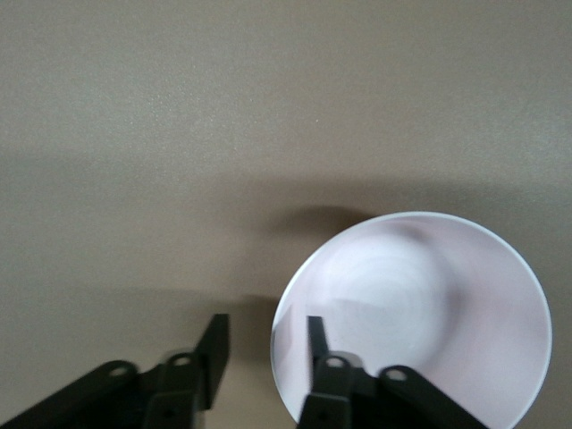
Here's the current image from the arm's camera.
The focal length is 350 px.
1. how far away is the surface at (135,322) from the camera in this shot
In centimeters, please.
It's 19 cm away.
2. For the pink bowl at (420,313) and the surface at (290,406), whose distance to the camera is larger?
That would be the pink bowl at (420,313).
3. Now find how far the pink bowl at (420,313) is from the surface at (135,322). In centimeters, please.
I'd say 16 cm.
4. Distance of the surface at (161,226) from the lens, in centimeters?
Roughly 18 cm.
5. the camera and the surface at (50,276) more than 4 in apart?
yes
